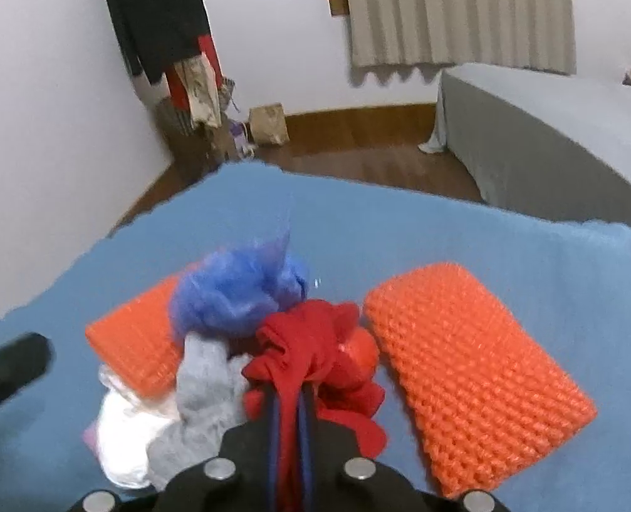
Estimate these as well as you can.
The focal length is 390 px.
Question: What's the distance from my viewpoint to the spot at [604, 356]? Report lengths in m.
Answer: 0.211 metres

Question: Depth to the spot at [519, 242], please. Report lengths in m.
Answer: 0.335 metres

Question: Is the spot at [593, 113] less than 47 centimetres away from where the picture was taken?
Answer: nope

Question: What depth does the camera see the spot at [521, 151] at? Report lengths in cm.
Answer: 110.6 centimetres

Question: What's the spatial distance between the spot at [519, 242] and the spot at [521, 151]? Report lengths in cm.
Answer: 97.2 centimetres

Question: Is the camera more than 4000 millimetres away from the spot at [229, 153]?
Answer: nope

